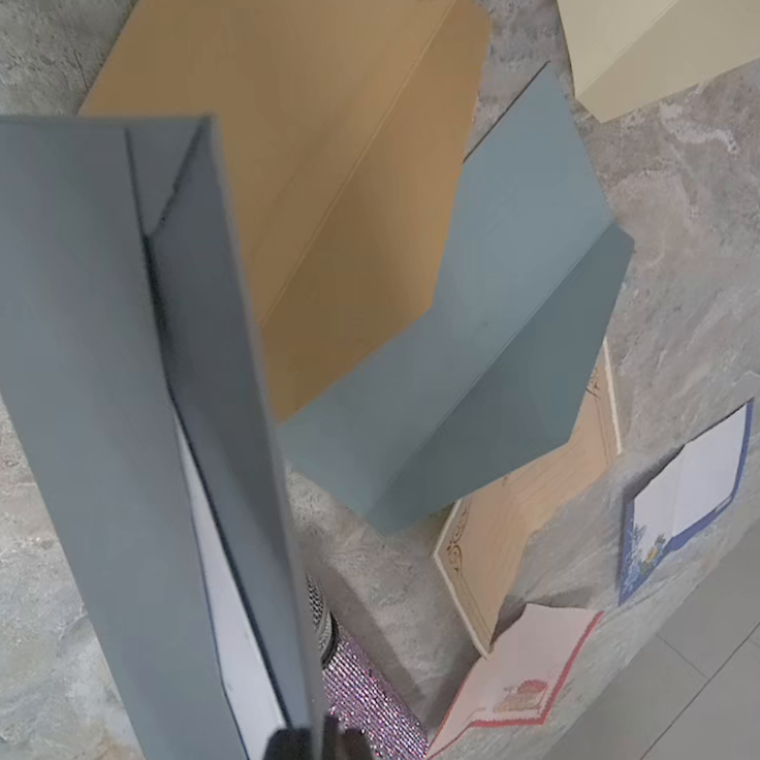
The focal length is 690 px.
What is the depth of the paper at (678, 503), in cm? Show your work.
Real size: about 16.7 cm
Endpoints: (620, 563), (750, 430)
Size in pixels = sqrt((750 - 620)^2 + (563 - 430)^2) = 186 px
Depth = focal length * real size / size in pixels = 690 * 16.7 / 186 = 62.0 cm
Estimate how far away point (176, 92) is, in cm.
24.9
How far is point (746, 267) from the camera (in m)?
0.500
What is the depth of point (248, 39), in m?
0.254
